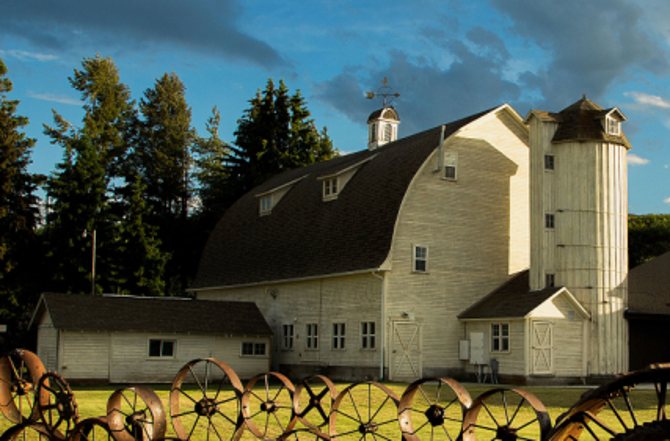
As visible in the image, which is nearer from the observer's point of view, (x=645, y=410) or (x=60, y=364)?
(x=645, y=410)

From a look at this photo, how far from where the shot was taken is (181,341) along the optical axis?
31949 mm

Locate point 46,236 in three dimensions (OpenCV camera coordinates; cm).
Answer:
(-1373, 83, 4892)

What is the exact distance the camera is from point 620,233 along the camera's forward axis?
2891 cm

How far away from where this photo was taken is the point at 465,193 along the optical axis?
30.8 metres

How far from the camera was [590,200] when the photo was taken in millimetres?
28390

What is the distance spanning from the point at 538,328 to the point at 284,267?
1095 cm

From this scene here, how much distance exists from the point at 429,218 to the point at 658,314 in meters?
8.04

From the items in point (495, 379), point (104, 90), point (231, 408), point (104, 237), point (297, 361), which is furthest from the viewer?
point (104, 90)

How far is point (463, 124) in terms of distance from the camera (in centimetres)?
3084

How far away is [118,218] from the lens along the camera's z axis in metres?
50.9

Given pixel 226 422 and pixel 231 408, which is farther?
pixel 231 408

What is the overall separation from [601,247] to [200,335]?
534 inches

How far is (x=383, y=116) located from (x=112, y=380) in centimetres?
1615

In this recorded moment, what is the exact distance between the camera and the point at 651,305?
29.9 metres

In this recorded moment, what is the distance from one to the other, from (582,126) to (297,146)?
27200 mm

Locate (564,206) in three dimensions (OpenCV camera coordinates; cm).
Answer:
(714, -45, 2856)

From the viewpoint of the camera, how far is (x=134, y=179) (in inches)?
2059

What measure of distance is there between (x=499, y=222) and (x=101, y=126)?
34871 millimetres

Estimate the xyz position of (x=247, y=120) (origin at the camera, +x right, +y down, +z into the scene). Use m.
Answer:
(-4.72, -5.63, 54.86)

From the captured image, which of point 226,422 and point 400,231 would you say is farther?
point 400,231

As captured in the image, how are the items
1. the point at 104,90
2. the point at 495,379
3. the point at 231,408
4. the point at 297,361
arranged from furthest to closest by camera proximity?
the point at 104,90, the point at 297,361, the point at 495,379, the point at 231,408

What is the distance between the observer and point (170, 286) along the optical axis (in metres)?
52.2
